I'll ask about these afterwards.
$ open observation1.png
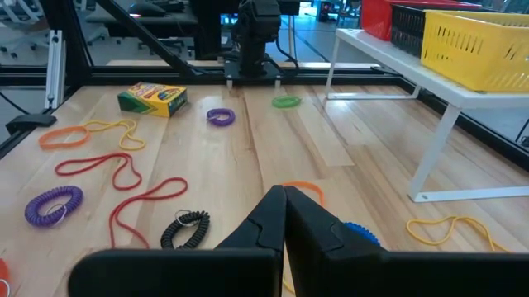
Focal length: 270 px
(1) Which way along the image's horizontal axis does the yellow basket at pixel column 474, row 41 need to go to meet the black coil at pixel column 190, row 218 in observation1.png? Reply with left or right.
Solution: left
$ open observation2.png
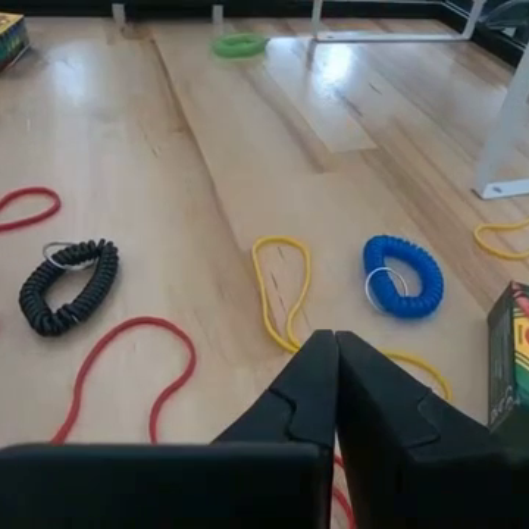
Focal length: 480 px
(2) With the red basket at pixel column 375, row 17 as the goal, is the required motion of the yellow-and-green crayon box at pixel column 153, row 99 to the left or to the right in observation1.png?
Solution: right
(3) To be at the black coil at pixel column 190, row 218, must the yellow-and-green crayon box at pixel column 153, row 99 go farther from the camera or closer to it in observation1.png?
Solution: closer
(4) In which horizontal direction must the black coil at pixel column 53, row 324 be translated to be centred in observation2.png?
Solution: right
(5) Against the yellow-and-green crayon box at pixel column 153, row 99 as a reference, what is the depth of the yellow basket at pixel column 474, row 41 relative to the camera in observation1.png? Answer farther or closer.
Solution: closer
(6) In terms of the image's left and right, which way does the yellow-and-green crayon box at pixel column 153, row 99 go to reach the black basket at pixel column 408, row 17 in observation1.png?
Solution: right
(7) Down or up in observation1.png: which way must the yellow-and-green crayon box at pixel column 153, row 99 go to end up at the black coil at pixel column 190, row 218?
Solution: down
